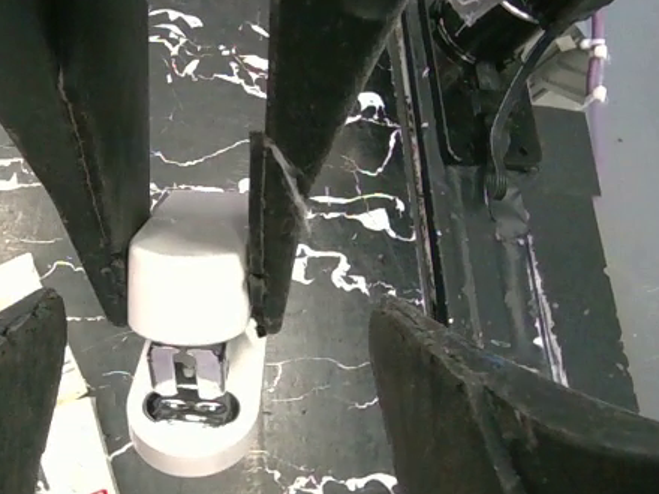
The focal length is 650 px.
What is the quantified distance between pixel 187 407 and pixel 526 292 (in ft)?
1.072

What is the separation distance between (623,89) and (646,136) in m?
0.039

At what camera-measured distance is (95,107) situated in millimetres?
89

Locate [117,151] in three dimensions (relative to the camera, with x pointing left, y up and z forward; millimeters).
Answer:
(35, 16, 103)

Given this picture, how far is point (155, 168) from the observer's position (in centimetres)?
35.5

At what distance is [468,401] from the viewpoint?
0.094 m

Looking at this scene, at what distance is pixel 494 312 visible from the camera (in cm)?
41.2

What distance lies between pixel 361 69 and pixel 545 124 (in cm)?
41.6

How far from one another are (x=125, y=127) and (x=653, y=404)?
412 mm

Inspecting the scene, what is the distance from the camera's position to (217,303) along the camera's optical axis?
0.363 feet

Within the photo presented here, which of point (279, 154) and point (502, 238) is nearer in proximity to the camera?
point (279, 154)

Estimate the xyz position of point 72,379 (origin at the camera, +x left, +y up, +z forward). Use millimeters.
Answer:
(125, -65, 302)

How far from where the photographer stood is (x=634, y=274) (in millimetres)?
456

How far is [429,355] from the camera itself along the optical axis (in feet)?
0.365

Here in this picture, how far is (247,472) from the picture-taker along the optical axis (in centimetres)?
32.7

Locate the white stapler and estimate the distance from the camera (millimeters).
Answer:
(189,262), 108 millimeters

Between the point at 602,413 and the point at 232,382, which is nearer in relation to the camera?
the point at 602,413

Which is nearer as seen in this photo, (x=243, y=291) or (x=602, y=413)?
(x=602, y=413)
